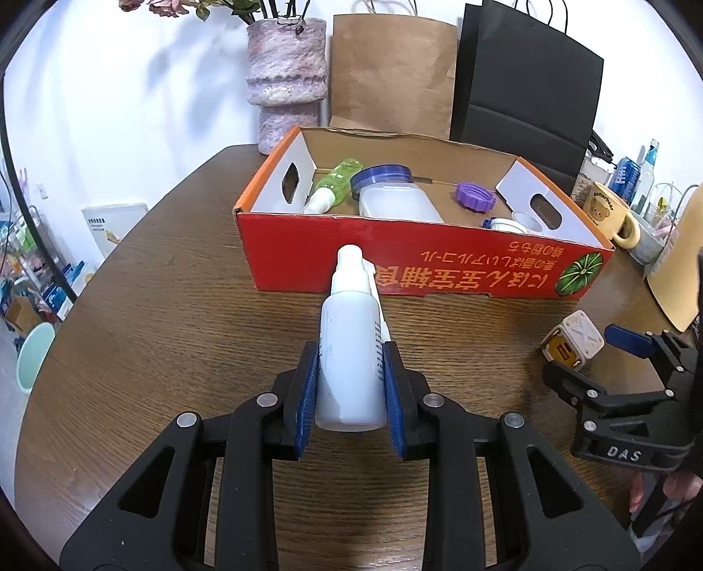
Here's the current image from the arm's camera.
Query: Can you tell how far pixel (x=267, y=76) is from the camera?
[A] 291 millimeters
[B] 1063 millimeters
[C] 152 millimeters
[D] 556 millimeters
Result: [A] 291 millimeters
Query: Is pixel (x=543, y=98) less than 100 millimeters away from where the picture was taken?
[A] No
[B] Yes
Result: [A] No
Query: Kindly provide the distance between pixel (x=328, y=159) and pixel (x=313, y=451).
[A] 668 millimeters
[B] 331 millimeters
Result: [B] 331 millimeters
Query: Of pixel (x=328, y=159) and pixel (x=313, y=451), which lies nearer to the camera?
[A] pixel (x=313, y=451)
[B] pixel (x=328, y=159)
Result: [A] pixel (x=313, y=451)
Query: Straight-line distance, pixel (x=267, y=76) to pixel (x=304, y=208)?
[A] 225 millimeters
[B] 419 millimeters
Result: [A] 225 millimeters
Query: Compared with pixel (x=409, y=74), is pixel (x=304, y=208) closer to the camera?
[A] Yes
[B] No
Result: [A] Yes
